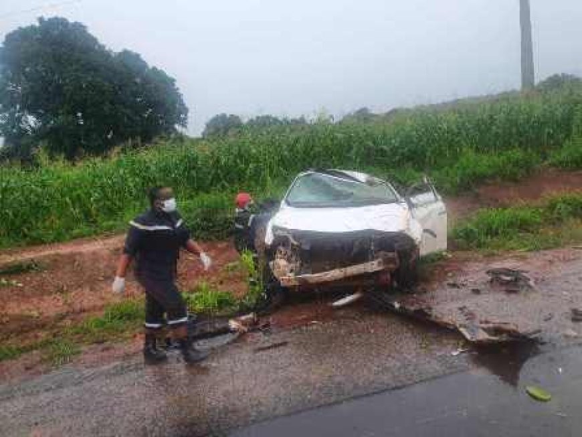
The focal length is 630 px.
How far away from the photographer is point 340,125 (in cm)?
1669

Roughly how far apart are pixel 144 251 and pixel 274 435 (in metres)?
2.48

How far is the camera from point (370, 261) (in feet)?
24.7

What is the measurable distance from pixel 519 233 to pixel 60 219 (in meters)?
9.18

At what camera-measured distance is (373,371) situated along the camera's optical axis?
563 cm

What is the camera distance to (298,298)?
816 centimetres

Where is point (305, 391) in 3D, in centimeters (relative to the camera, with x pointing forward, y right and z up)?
(533, 12, -146)

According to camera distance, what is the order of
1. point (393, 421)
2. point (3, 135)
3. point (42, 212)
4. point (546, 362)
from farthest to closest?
1. point (3, 135)
2. point (42, 212)
3. point (546, 362)
4. point (393, 421)

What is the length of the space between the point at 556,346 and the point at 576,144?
1106 centimetres

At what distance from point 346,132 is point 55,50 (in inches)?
893

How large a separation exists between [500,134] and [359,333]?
10.6 meters

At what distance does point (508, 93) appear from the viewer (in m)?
25.2

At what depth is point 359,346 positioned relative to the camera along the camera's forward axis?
20.7ft

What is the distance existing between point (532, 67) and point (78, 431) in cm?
2969

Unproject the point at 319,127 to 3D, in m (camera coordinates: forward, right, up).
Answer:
(16.41, 0.74, 2.36)

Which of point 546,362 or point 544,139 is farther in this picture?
point 544,139

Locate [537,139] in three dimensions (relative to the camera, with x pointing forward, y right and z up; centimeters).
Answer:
(1593, 621, 199)

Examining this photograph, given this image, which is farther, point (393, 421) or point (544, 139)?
point (544, 139)

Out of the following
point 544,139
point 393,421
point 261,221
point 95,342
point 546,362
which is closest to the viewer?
point 393,421

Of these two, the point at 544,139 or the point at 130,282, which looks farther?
the point at 544,139

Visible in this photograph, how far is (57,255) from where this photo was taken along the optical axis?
11133 mm

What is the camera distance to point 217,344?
6844mm

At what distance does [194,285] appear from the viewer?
383 inches
